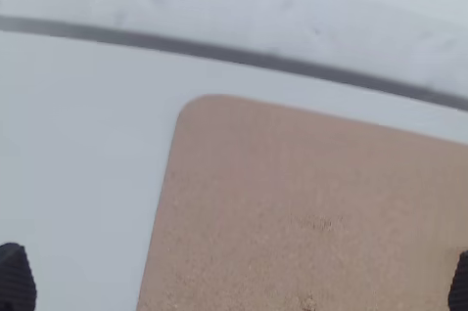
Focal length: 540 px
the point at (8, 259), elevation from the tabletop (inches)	10.8
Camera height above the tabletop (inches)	14.2
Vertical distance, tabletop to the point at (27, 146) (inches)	0.0
